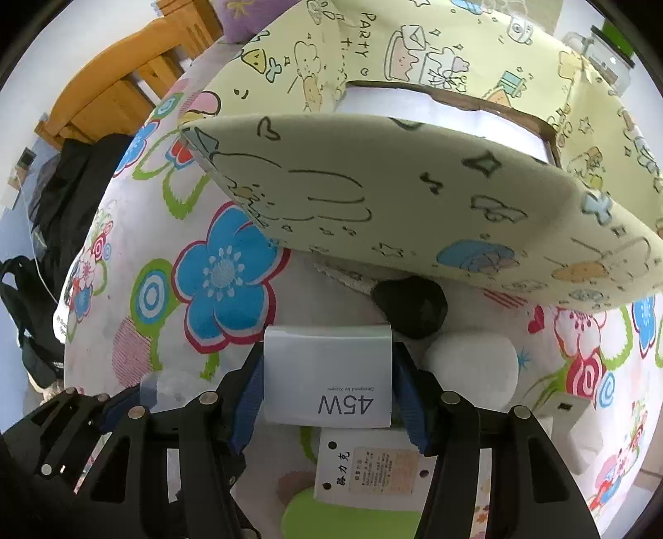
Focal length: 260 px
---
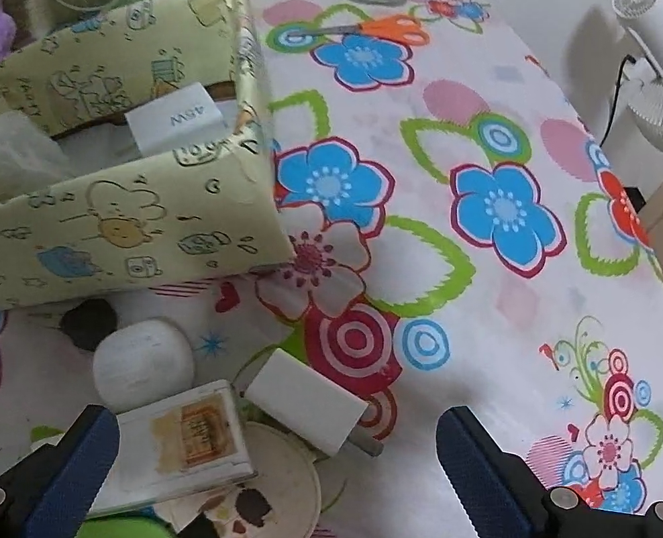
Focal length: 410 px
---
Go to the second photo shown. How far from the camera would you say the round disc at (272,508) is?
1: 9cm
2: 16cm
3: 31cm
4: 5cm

2

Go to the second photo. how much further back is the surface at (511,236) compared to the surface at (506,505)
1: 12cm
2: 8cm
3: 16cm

3

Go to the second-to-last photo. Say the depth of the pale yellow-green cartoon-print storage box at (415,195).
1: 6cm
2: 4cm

1

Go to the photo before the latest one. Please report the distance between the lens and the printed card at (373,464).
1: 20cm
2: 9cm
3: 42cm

2

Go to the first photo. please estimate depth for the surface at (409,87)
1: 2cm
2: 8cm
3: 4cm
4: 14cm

4

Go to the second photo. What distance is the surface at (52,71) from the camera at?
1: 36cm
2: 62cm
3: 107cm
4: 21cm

4

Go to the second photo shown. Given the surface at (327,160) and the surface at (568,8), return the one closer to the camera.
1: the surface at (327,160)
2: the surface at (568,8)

1

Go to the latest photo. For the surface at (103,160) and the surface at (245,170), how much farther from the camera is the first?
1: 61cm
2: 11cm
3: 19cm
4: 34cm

2

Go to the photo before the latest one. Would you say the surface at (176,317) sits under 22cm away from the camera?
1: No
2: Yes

2

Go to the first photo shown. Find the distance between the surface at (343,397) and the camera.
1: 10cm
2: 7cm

1

